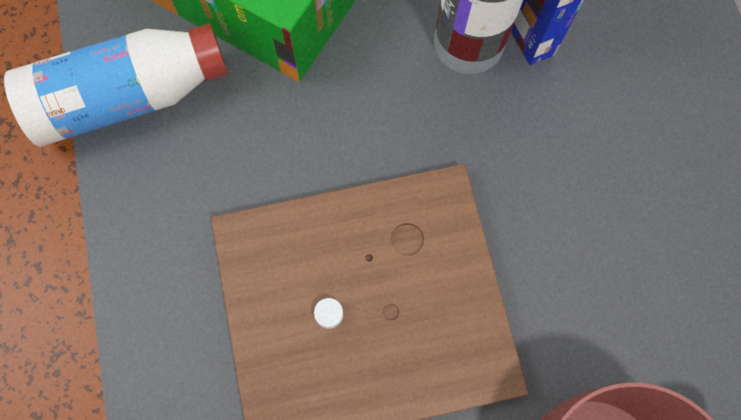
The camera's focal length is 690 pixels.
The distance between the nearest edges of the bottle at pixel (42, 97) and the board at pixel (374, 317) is 70 millimetres.
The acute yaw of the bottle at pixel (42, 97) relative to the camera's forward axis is 69 deg.
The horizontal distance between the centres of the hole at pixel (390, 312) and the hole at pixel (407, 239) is 40 millimetres.
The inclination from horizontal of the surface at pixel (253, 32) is 90 deg.
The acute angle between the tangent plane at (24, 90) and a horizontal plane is 7 deg.
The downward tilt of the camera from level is 74 deg.
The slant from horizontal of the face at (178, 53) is 28 deg.
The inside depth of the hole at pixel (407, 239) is 3 millimetres.
